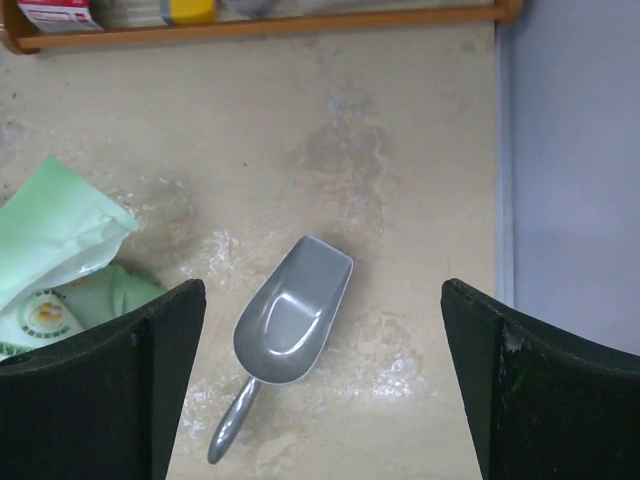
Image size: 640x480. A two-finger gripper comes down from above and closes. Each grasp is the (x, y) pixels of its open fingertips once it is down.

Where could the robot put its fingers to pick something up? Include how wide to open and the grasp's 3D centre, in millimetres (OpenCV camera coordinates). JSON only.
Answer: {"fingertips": [[259, 282], [337, 329]], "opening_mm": 90, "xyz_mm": [-28, 60, 390]}

